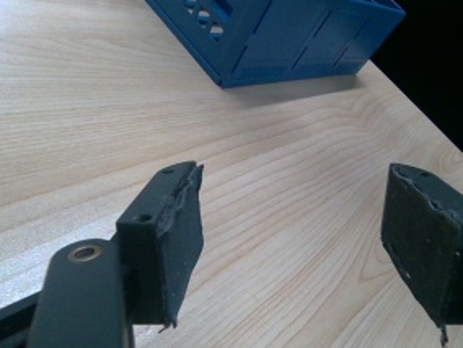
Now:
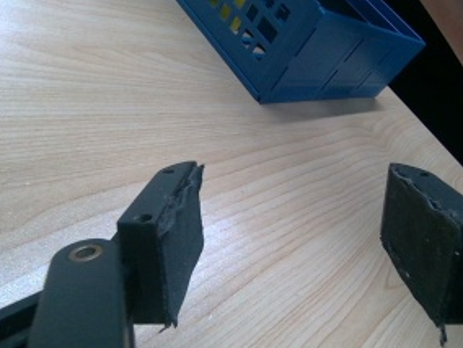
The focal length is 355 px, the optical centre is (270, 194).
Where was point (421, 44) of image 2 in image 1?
[400, 14]
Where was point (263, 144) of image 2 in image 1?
[223, 133]
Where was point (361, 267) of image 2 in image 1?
[332, 260]
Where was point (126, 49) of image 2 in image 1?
[63, 37]
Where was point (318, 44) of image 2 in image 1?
[279, 19]
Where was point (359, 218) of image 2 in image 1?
[332, 206]
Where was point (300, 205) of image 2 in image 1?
[264, 196]
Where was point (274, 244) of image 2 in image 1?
[231, 243]
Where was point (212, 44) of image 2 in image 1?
[168, 27]
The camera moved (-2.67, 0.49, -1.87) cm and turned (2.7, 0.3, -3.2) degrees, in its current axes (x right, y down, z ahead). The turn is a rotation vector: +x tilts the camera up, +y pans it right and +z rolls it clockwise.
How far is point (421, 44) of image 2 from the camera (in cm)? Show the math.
Match in image 1: (400, 14)
Lens distortion: small
Corrected for the turn = (400, 14) rotated by (-2.7, -0.3, 3.2) degrees = (404, 42)
Shift in x = 404 − 421 = -17 px
Pixels from centre = 404 − 270 = 134 px
Depth = (focal length × move right − pixels from centre × move ahead) / shift = (355 × (-2.67) − 134 × (-1.87)) / (-17) = (-947.85 − (-250.58)) / (-17) = -697.27 / (-17) = 41.0 cm
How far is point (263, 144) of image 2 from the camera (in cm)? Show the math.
Match in image 1: (223, 133)
Lens distortion: small
Corrected for the turn = (223, 133) rotated by (-2.7, -0.3, 3.2) degrees = (224, 147)
Shift in x = 224 − 263 = -39 px
Pixels from centre = 224 − 270 = -46 px
Depth = (focal length × move right − pixels from centre × move ahead) / shift = (355 × (-2.67) − (-46) × (-1.87)) / (-39) = (-947.85 − 86.02) / (-39) = -1033.87 / (-39) = 26.5 cm
